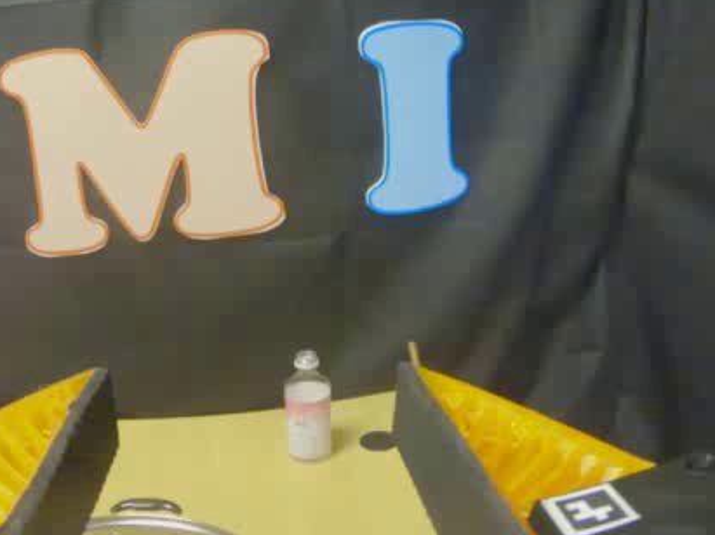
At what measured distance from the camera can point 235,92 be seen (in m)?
0.674

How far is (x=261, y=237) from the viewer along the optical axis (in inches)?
29.96

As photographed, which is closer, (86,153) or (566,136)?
(86,153)

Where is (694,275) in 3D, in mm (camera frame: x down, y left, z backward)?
(47, -525, -754)

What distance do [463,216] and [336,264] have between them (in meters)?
0.210

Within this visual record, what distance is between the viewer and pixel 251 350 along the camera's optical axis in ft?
2.709

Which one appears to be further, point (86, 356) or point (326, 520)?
point (86, 356)

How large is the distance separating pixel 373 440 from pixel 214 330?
0.988 ft

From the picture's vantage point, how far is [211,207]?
723 mm

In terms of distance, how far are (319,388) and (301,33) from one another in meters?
0.533

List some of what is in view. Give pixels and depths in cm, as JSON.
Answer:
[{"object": "bottle", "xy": [308, 409], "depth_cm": 72.1}]

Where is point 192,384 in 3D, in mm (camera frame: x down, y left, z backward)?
(215, 244, -826)

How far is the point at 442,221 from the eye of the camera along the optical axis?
0.838 m

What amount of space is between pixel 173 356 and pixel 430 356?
409 millimetres

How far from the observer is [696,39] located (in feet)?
2.170

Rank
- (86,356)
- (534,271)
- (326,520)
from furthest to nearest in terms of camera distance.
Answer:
(534,271) → (86,356) → (326,520)

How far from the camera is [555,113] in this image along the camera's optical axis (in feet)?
2.584

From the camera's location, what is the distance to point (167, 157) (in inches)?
26.78
